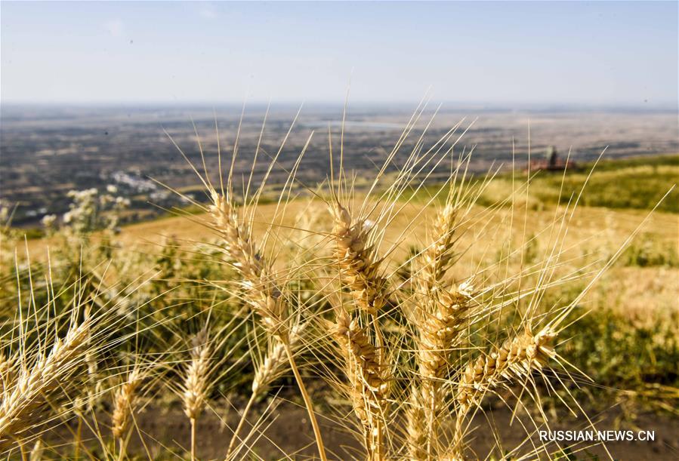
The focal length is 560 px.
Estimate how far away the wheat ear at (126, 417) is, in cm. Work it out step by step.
Edge pixels: (137, 367), (115, 460)
Real size ≈ 8.1 cm
Size in the image = √((137 − 115)² + (460 − 367)²) = 96 px
Distance from the camera = focal length × real size / size in the image = 560 × 8.1 / 96 = 47.2 cm
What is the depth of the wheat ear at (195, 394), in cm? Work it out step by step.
Edge pixels: (208, 332), (190, 456)
Real size ≈ 10.6 cm
Size in the image = √((208 − 190)² + (456 − 332)²) = 125 px
Distance from the camera = focal length × real size / size in the image = 560 × 10.6 / 125 = 47.5 cm
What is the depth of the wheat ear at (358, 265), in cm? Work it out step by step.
Edge pixels: (331, 204), (377, 313)
Real size ≈ 7.0 cm
Size in the image = √((377 − 331)² + (313 − 204)²) = 118 px
Distance from the camera = focal length × real size / size in the image = 560 × 7.0 / 118 = 33.2 cm
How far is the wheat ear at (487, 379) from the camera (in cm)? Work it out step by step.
Edge pixels: (558, 333), (445, 458)
Real size ≈ 10.7 cm
Size in the image = √((558 − 445)² + (458 − 333)²) = 169 px
Distance from the camera = focal length × real size / size in the image = 560 × 10.7 / 169 = 35.5 cm
